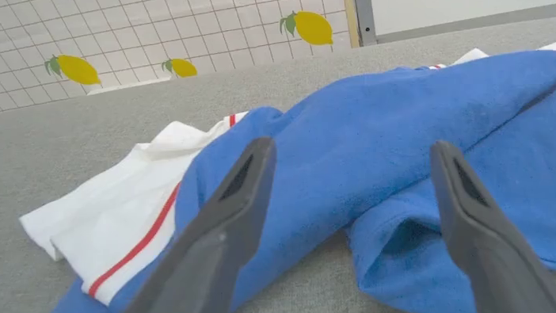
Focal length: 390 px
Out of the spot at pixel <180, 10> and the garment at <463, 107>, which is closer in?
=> garment at <463, 107>
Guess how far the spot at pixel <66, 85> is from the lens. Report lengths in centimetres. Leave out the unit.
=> 104
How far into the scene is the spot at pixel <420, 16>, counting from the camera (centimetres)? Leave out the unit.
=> 101
